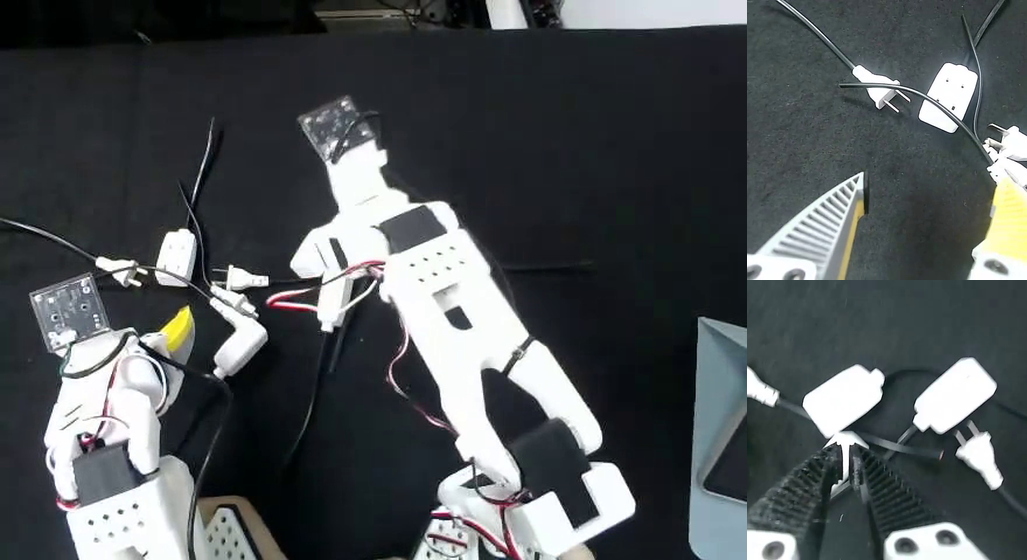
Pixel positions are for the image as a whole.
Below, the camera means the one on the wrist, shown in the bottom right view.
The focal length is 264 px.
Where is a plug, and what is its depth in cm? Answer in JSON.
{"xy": [979, 453], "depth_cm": 19.0}
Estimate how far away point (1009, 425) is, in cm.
19.9
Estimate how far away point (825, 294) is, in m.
0.202
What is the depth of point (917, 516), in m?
0.087
